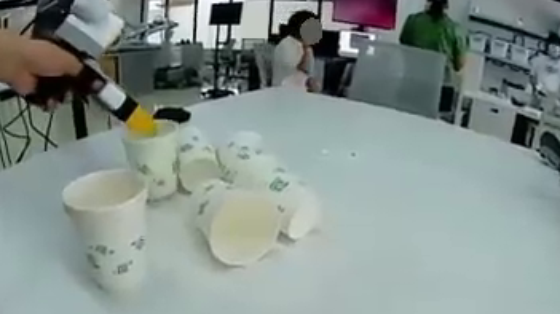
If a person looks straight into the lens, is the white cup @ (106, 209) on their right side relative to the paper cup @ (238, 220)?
yes

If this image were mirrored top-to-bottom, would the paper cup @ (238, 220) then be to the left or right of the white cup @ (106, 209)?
right

